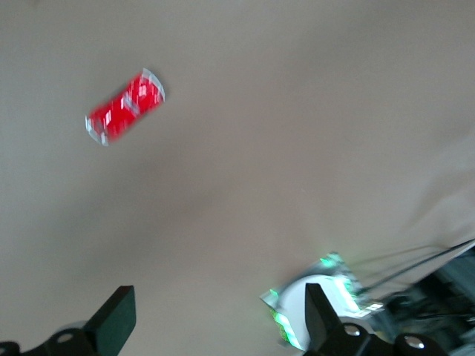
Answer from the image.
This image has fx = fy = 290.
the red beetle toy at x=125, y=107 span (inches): 5
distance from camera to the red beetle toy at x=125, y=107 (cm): 40
